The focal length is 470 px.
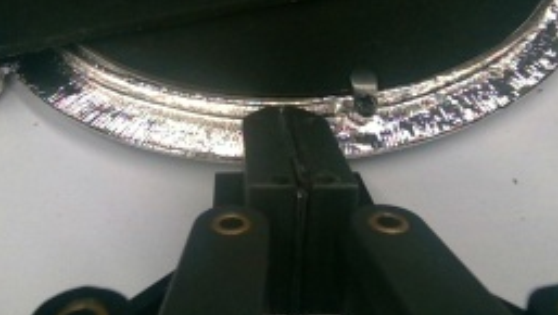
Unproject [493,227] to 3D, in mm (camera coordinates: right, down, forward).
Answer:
(49, 16, 115)

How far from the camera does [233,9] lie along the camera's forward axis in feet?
0.363

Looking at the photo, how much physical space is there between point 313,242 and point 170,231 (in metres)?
0.044

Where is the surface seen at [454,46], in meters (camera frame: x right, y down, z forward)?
(0.040, -0.025, 0.109)

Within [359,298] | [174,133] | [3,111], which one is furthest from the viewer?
[3,111]

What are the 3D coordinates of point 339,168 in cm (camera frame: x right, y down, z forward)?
(0.9, 0.2, 7.6)

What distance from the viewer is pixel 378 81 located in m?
0.103

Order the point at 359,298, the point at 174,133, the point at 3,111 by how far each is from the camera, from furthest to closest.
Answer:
the point at 3,111
the point at 174,133
the point at 359,298

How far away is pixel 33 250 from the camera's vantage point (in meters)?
0.103

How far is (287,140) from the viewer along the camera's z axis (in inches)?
3.31

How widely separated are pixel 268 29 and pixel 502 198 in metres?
0.069

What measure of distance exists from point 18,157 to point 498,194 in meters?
0.117

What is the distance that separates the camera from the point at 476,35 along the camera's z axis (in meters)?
0.111

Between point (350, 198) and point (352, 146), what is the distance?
26 mm

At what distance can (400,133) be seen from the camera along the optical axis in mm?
100

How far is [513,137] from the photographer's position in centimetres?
12.5

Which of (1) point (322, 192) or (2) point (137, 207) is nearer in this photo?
(1) point (322, 192)

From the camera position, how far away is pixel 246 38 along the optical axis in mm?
109

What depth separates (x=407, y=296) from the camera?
0.056 m

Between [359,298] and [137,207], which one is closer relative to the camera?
[359,298]

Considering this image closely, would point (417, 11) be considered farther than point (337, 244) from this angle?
Yes

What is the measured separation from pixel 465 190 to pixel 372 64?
39mm

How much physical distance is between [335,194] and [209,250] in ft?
0.070
